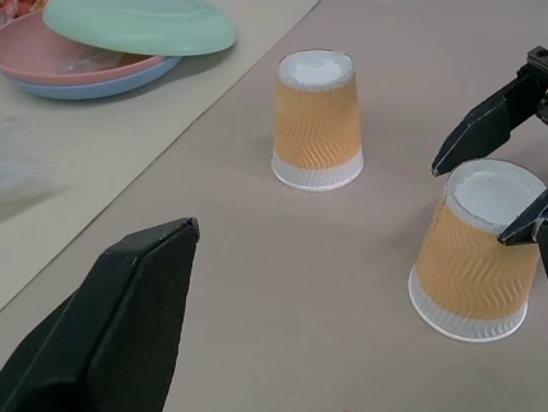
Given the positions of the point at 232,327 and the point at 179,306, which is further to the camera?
the point at 232,327

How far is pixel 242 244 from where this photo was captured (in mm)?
339

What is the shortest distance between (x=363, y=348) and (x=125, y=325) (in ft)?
0.74

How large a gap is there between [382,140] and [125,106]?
23.7cm

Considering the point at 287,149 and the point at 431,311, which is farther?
the point at 287,149

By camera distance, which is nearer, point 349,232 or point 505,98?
point 505,98

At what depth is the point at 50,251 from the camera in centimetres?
34.6

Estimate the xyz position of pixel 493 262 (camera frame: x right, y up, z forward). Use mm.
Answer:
(107, -27, 236)

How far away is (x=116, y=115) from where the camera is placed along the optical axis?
463 millimetres

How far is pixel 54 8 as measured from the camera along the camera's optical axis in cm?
49.8

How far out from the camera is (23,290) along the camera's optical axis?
0.32 meters

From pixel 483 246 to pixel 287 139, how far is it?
16.9cm

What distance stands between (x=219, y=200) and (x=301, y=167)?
6.4cm

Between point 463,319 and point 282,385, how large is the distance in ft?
0.34

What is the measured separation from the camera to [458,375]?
25.5cm

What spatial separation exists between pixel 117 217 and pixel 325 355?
0.18 meters

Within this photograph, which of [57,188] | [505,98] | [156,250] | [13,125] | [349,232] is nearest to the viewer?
[156,250]

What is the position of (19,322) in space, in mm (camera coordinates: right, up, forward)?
(-147, -68, 306)

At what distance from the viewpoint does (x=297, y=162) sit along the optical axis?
367mm

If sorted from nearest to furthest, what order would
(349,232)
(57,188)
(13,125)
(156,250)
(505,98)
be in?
1. (156,250)
2. (505,98)
3. (349,232)
4. (57,188)
5. (13,125)

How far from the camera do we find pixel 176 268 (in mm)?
89

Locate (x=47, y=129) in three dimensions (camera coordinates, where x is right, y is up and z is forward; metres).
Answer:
(-0.194, 0.066, 0.453)

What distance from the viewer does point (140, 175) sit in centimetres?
39.9
